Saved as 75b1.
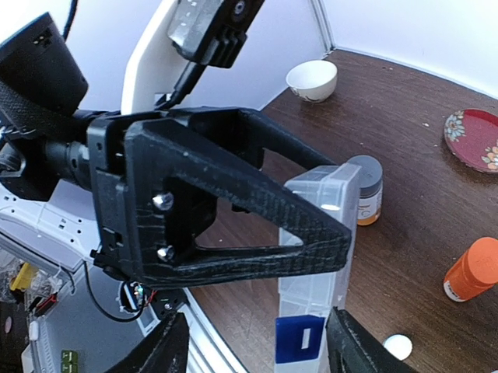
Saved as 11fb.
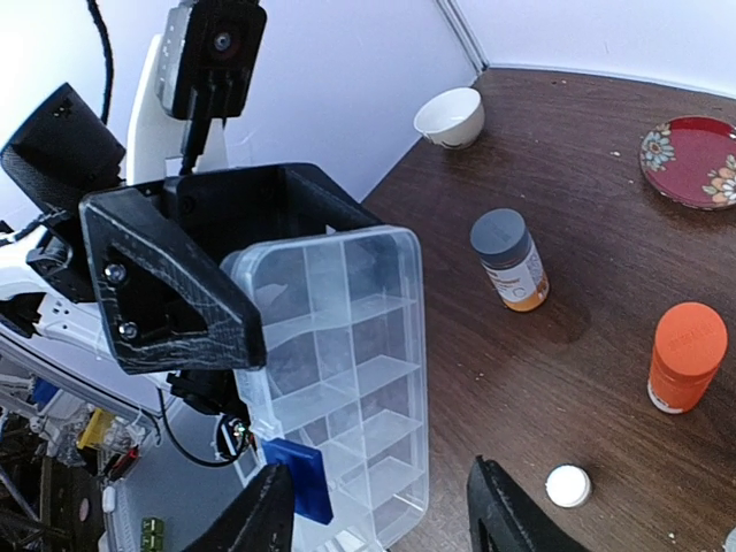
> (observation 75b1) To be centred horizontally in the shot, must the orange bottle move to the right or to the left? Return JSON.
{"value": "left"}
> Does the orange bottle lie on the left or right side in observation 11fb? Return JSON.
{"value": "right"}
